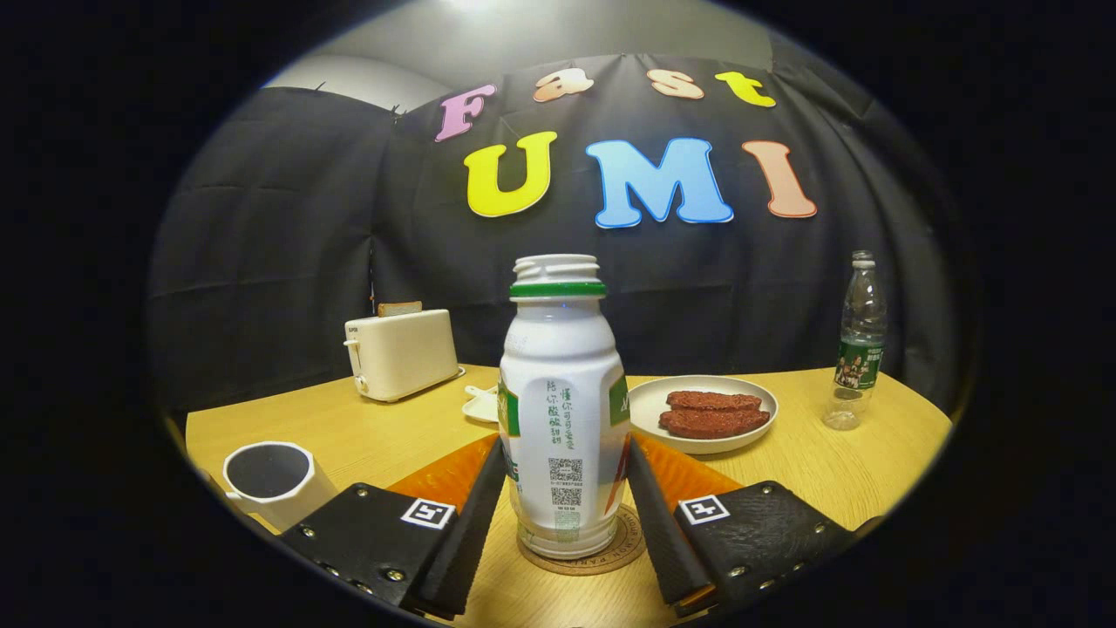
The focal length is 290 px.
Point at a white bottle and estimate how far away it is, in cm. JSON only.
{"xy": [563, 386], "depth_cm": 9.1}
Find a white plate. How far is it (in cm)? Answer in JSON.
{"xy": [649, 393], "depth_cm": 37.3}
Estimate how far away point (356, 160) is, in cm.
69.6
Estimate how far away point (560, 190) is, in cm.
65.3
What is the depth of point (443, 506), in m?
0.064
